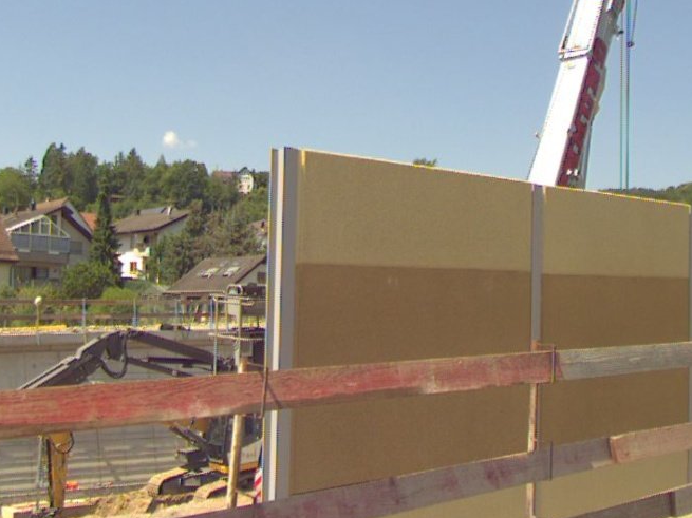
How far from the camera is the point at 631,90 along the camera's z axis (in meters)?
29.4

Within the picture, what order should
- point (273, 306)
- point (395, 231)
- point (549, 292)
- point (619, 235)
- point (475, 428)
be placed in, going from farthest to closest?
point (619, 235) > point (549, 292) > point (475, 428) > point (395, 231) > point (273, 306)

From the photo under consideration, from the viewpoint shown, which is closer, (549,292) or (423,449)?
(423,449)

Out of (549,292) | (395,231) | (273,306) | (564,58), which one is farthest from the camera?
(564,58)

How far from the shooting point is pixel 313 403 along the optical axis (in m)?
11.8

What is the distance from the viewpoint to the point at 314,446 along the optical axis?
11.7 meters

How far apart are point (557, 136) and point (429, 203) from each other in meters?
13.8

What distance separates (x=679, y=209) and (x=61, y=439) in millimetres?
18192

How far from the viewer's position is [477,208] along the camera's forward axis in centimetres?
1420

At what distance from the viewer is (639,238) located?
17.4 metres

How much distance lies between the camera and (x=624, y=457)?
16887mm

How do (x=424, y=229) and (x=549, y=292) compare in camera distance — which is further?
(x=549, y=292)

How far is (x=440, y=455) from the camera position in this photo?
13466mm

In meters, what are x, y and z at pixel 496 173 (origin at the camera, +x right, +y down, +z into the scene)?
(2.01, -1.12, 14.54)

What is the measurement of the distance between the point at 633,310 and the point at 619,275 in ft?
2.12

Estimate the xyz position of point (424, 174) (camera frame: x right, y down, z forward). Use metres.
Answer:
(0.96, -1.02, 13.37)

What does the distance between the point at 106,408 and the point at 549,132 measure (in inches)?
566

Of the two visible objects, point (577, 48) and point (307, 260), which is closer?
point (307, 260)

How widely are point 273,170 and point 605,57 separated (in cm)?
1793

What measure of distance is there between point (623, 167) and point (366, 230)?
1797 centimetres

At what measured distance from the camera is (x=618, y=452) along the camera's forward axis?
16698 millimetres

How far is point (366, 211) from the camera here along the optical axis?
1253 cm

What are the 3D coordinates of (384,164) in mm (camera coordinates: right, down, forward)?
(443, -1108, 12787)
